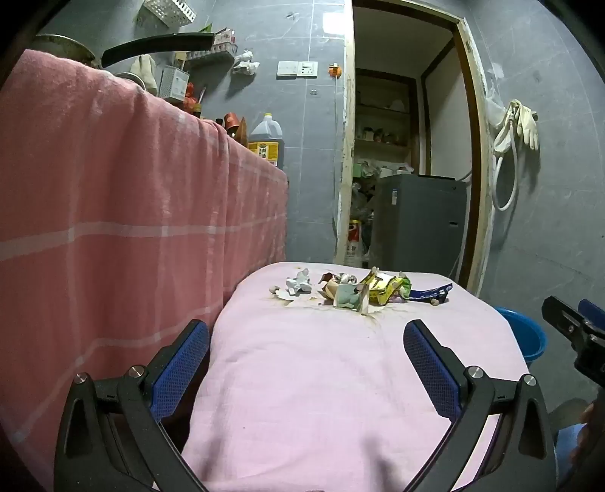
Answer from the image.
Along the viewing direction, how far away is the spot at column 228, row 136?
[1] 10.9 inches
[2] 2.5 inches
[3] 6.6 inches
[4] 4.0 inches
1

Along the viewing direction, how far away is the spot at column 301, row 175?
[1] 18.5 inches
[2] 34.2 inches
2

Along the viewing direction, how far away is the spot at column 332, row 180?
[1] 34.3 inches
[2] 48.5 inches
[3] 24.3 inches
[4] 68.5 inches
1

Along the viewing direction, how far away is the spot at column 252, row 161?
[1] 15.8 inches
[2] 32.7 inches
1

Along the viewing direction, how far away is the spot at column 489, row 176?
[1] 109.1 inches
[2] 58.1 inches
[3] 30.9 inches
3

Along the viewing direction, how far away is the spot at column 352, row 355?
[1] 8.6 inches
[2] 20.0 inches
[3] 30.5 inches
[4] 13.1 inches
1

